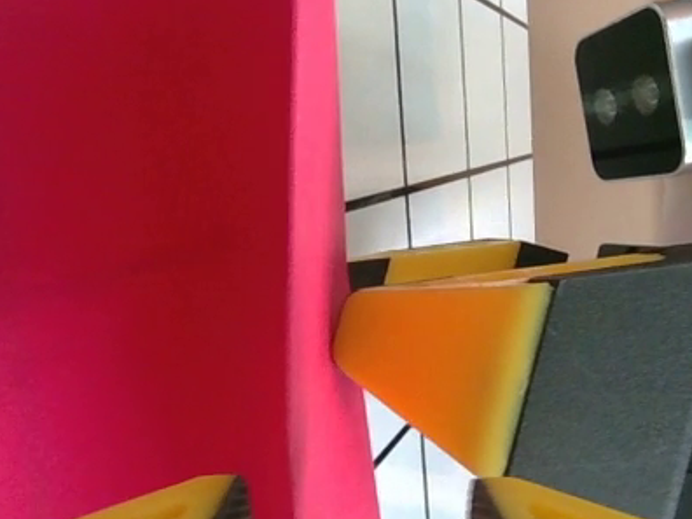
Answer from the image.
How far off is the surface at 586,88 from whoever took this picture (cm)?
roughly 19.3 cm
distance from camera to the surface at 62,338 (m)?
roughly 0.131 m
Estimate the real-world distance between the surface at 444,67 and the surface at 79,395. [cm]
roughly 26.4 cm
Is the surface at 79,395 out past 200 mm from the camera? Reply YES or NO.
NO
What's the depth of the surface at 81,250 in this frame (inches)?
roughly 5.3 in
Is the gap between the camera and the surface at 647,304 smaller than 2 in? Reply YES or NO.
NO
